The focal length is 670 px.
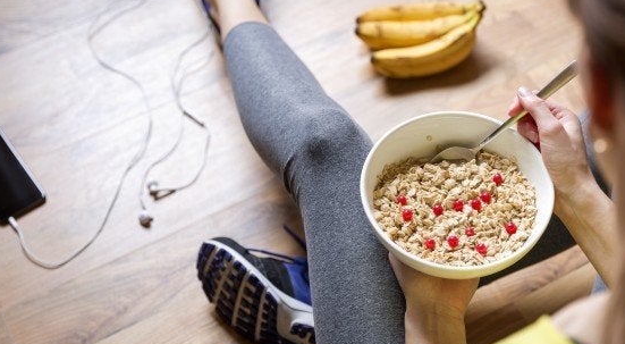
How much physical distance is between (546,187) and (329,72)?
66 centimetres

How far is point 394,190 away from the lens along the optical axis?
0.94m

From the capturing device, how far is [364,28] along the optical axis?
138cm

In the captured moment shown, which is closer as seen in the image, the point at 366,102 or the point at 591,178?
the point at 591,178

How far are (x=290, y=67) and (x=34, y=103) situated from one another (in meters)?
0.63

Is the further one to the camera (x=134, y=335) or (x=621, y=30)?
(x=134, y=335)

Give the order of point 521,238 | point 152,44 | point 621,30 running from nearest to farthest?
point 621,30
point 521,238
point 152,44

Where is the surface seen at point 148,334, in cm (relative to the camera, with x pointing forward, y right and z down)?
(120, -29, 29)

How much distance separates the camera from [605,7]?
1.31 feet

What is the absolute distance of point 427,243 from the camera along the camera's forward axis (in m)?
0.88

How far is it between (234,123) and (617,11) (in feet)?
3.49

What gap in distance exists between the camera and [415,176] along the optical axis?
0.95 meters

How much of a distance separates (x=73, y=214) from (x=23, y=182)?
0.40ft

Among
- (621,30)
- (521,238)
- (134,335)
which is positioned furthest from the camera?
(134,335)

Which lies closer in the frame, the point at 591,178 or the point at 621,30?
the point at 621,30

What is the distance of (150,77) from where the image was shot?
4.77 ft

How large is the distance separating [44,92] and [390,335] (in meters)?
0.97

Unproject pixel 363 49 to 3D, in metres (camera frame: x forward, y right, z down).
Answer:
(1.46, 0.11, -0.26)

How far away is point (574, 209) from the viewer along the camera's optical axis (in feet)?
2.97

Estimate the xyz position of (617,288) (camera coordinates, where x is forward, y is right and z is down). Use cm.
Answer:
(45, 21, 8)

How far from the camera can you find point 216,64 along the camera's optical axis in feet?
4.80

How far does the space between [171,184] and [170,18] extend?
417 millimetres

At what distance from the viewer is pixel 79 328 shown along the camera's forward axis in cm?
121
